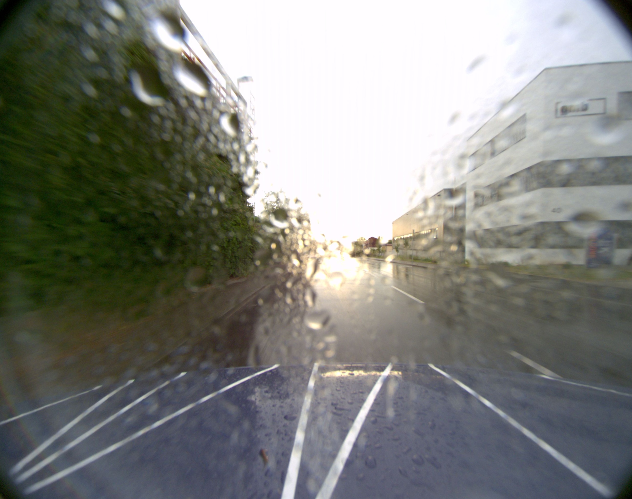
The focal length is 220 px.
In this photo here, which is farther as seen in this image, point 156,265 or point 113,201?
point 156,265

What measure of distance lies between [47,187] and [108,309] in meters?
2.19

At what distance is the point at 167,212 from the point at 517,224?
20389 mm

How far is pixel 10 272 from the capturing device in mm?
2850

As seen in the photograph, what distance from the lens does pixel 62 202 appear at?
3791mm

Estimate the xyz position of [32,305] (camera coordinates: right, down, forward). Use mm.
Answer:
(-4179, 785, 3256)

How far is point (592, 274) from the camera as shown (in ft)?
32.9

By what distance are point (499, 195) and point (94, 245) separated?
76.9 feet

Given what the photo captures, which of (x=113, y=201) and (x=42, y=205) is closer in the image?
(x=42, y=205)

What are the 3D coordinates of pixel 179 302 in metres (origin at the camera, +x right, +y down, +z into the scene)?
(-3.99, 1.48, 6.43)

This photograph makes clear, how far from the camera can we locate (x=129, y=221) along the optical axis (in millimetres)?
4336

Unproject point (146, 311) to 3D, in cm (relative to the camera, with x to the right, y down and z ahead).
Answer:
(-376, 130, 488)

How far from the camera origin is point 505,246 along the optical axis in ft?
56.4

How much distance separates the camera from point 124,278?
17.3 ft

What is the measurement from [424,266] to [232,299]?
1590cm

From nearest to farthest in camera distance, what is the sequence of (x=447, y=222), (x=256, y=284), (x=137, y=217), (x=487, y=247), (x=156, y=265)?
(x=137, y=217), (x=156, y=265), (x=256, y=284), (x=487, y=247), (x=447, y=222)

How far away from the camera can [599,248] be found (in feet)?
33.9

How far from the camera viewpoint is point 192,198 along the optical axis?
17.6ft

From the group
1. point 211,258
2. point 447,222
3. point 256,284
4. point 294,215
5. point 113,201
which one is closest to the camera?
point 113,201

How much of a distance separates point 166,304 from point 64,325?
7.63 feet

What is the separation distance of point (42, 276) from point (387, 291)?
8731mm

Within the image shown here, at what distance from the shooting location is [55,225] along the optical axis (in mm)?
3479

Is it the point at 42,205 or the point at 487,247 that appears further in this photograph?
the point at 487,247
